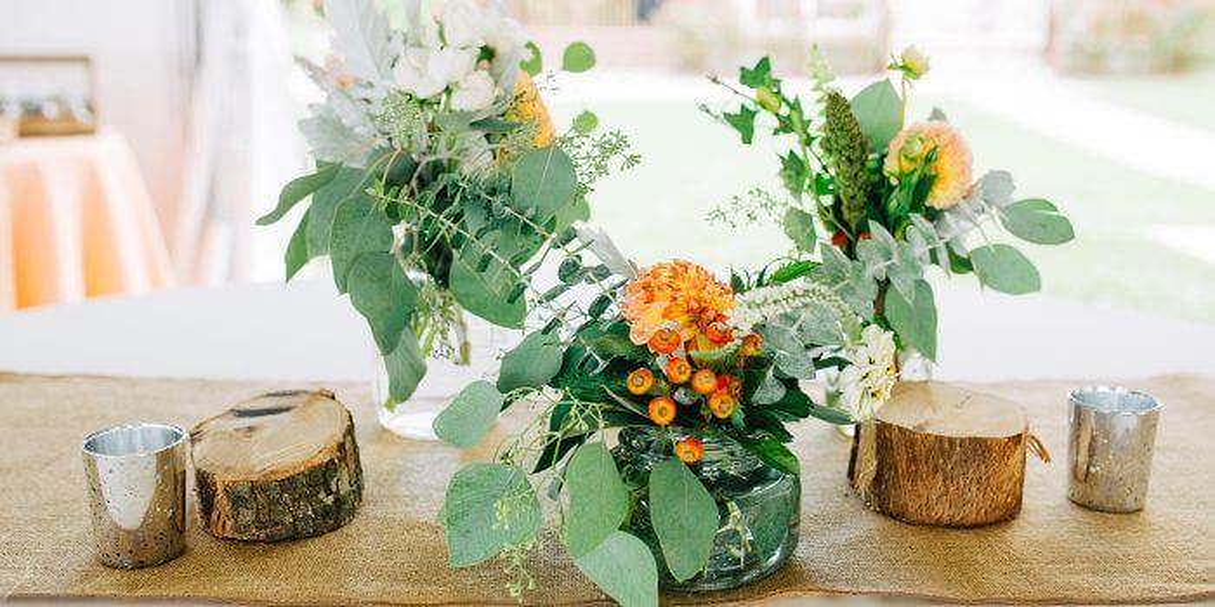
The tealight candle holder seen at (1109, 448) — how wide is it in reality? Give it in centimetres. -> From the image, the width of the tealight candle holder seen at (1109, 448) is estimated at 5 centimetres.
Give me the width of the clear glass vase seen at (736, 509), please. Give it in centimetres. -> The clear glass vase seen at (736, 509) has a width of 11 centimetres.
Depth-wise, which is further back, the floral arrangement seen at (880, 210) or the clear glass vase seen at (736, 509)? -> Given the floral arrangement seen at (880, 210) and the clear glass vase seen at (736, 509), the farther one from the lens is the floral arrangement.
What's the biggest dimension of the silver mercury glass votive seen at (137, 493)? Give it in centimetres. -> The maximum extent of the silver mercury glass votive seen at (137, 493) is roughly 8 centimetres.
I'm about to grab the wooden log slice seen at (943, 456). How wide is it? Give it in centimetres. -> To grasp the wooden log slice seen at (943, 456), the gripper must open about 11 centimetres.
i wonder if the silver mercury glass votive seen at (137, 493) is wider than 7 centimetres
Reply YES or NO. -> NO
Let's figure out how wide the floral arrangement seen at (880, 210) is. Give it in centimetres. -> In reality, the floral arrangement seen at (880, 210) is 20 centimetres wide.
